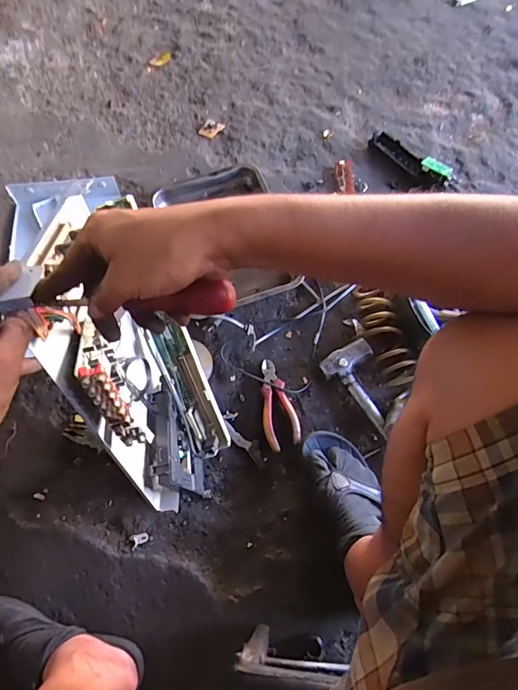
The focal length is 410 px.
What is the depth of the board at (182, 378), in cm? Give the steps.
Edge pixels: (165, 321), (226, 448)
Real size parallel to the image plane ≈ 23.4 cm
Size in pixels = sqrt((226 - 165)^2 + (448 - 321)^2) = 141 px
Distance from the camera = focal length * real size / size in pixels = 410 * 23.4 / 141 = 68.0 cm
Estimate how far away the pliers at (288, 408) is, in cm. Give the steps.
Edge pixels: (266, 359), (294, 444)
Real size parallel to the image plane ≈ 17.1 cm
Size in pixels = sqrt((294 - 266)^2 + (444 - 359)^2) = 89 px
Distance from the camera = focal length * real size / size in pixels = 410 * 17.1 / 89 = 78.8 cm
